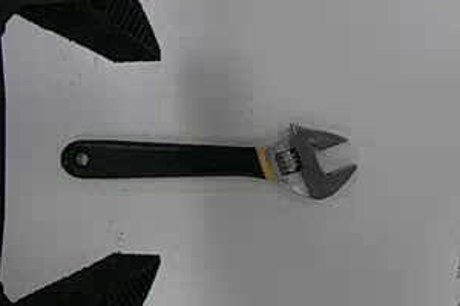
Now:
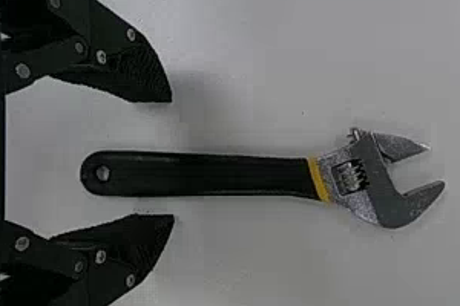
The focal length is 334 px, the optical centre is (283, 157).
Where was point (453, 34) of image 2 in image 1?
[354, 76]
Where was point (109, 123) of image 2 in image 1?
[91, 131]
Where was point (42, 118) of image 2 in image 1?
[29, 126]
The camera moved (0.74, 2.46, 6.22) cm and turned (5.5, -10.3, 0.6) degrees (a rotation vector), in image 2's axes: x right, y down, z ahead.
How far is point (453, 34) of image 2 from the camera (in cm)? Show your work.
Same point in image 1: (354, 76)
Lens distortion: small
Corrected for the turn = (354, 76) rotated by (-5.5, 10.3, -0.6) degrees = (417, 105)
Parallax in y = 105 - 34 = 71 px
Pixels from centre = 105 - 157 = -52 px
Depth = (focal length * move down - pixels from centre * move ahead) / parallax = (334 * 2.46 - (-52) * 6.22) / 71 = (821.64 - (-323.44)) / 71 = 1145.08 / 71 = 16.1 cm
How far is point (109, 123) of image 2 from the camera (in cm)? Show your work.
Same point in image 1: (91, 131)
Lens distortion: small
Corrected for the turn = (91, 131) rotated by (-5.5, 10.3, -0.6) degrees = (164, 166)
Parallax in x = 164 - 109 = 55 px
Pixels from centre = 164 - 283 = -119 px
Depth = (focal length * move right - pixels from centre * move ahead) / parallax = (334 * 0.74 - (-119) * 6.22) / 55 = (247.16 - (-740.18)) / 55 = 987.34 / 55 = 18.0 cm
